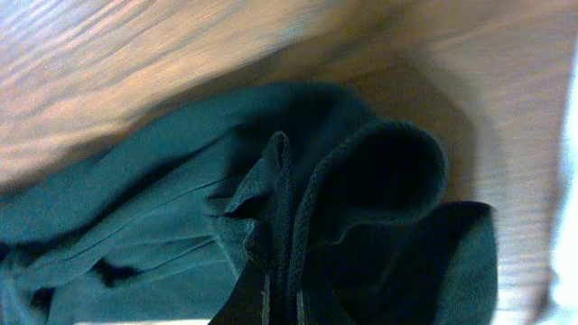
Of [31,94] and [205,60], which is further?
[31,94]

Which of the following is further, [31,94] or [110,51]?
[31,94]

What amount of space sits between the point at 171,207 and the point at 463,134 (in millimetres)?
183

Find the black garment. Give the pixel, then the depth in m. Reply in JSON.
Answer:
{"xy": [135, 225], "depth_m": 0.216}

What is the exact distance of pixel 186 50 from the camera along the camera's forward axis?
172mm

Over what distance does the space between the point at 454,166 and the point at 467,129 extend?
2.0 centimetres

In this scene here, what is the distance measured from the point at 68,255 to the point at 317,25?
272mm

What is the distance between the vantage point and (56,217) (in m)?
0.247

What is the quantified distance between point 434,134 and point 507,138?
0.032 metres

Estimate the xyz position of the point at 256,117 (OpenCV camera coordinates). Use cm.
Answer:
(-1.7, -2.4, 16.6)

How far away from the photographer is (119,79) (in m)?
0.195

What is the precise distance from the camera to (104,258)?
245 millimetres

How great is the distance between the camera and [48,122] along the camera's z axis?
23.2 centimetres

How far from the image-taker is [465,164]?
151 mm

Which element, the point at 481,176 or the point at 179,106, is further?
the point at 179,106

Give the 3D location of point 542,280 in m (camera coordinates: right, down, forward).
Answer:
(0.143, 0.067, 0.163)

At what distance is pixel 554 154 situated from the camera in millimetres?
137

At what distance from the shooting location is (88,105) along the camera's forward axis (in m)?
0.212
